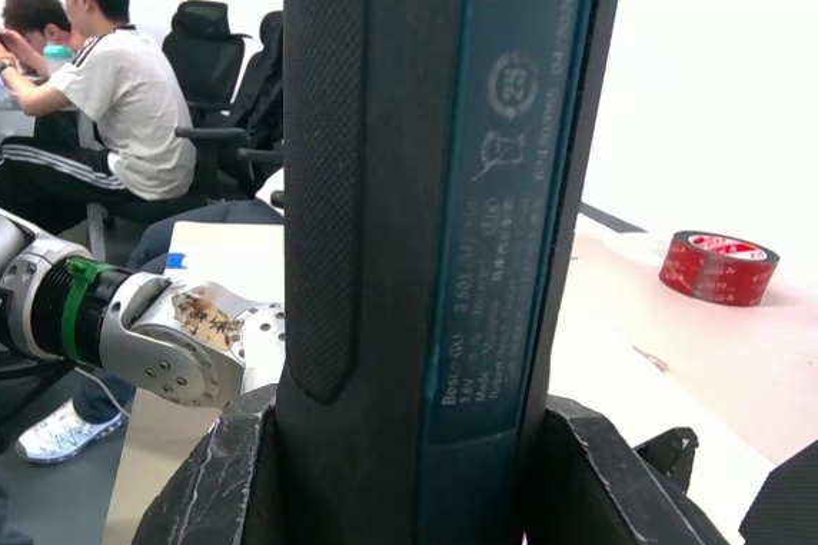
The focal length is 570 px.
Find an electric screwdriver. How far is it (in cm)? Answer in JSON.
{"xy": [435, 115], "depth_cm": 5.5}
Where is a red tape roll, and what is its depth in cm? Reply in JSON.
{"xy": [711, 268], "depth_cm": 58.9}
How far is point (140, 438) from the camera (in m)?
0.327
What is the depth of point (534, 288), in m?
0.063
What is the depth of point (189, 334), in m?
0.281
